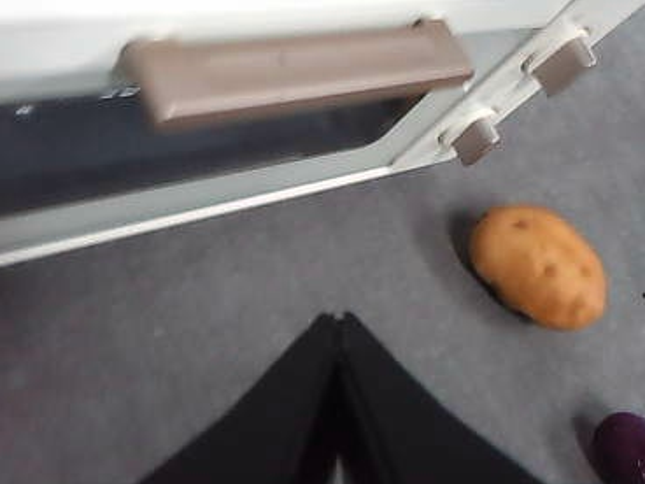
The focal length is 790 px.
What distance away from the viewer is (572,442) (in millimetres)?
500

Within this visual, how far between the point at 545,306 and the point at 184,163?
0.253 metres

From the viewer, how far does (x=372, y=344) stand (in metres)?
0.117

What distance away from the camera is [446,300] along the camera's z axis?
502 mm

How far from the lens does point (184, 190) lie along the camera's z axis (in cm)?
37.5

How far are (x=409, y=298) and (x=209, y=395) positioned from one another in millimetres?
144

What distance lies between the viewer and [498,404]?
1.597ft

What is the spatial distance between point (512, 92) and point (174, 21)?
24.7 cm

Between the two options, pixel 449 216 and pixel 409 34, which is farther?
pixel 449 216

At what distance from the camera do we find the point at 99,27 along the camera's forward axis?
22.3 cm

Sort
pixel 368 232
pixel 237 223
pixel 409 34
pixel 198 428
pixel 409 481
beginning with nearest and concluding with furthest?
pixel 409 481 < pixel 409 34 < pixel 198 428 < pixel 237 223 < pixel 368 232

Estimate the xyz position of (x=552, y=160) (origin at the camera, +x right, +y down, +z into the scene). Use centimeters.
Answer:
(17.9, -6.3, 61.3)

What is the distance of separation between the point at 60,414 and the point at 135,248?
93mm

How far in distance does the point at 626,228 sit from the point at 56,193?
45.6cm

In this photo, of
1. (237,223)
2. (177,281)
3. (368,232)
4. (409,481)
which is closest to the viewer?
(409,481)

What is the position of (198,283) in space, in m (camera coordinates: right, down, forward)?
(-0.066, 0.022, 0.429)

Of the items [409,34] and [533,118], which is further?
[533,118]

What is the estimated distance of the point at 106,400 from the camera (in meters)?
0.382

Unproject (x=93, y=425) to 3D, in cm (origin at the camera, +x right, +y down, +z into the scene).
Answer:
(-10.5, 8.3, 37.5)

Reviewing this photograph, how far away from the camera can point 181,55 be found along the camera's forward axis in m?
0.240

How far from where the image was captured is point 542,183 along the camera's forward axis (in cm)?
59.5

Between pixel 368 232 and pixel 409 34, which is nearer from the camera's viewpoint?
pixel 409 34

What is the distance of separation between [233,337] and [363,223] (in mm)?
120
